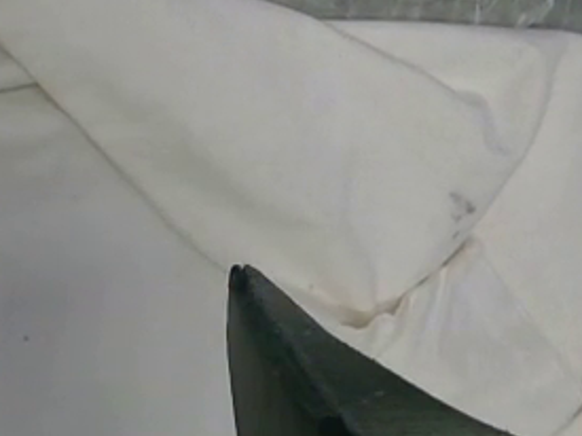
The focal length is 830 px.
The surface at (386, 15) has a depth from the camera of 38.8 cm.
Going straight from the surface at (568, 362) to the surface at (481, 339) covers 6.6 cm.
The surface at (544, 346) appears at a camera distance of 45.3 cm.
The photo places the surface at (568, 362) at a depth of 46.6 cm.
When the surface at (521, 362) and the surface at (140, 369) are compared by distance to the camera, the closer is the surface at (140, 369).
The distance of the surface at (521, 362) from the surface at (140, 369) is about 21.0 cm.
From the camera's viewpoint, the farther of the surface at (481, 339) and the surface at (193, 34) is the surface at (481, 339).
